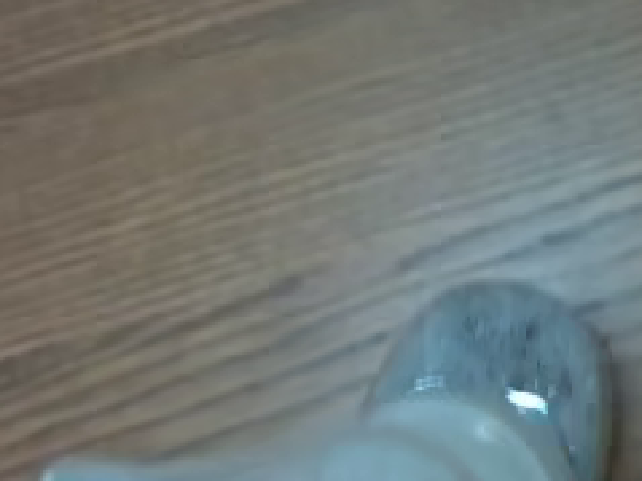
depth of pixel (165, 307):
29.5 centimeters
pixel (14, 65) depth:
33.0 centimeters
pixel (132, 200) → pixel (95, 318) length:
4.2 centimeters
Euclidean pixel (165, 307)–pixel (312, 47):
9.8 centimeters
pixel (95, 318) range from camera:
30.4 centimeters
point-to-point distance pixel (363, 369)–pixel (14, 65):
17.1 centimeters
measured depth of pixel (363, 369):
26.8 centimeters
